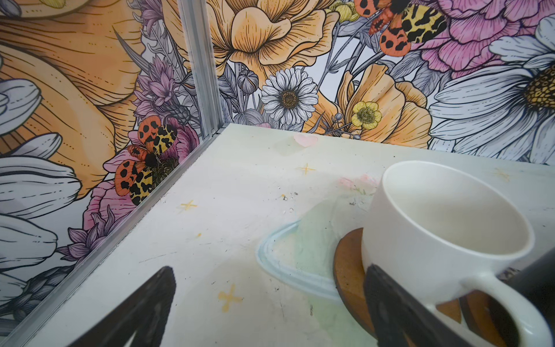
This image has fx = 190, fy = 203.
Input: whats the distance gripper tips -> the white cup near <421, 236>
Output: Roughly 86mm.
